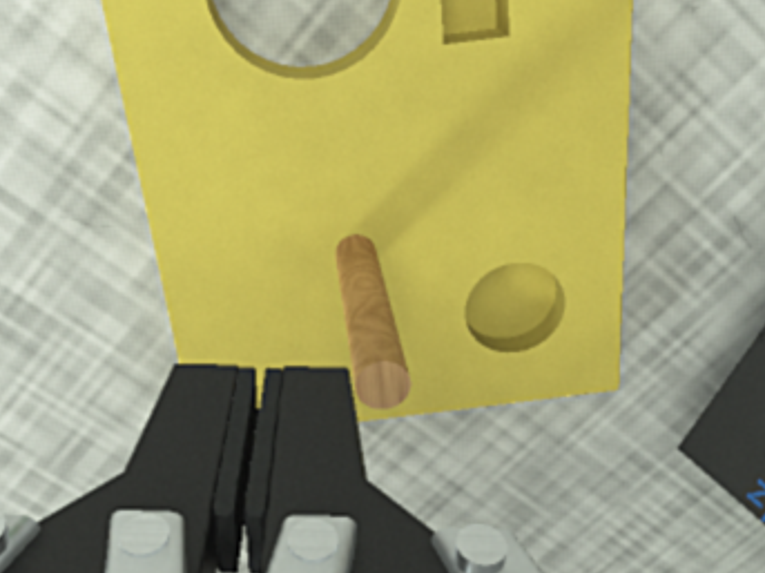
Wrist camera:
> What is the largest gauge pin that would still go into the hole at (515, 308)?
1 inch.
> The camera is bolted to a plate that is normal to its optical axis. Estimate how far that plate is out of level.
26 degrees.
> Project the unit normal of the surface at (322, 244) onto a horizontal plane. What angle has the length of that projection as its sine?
1 degree.
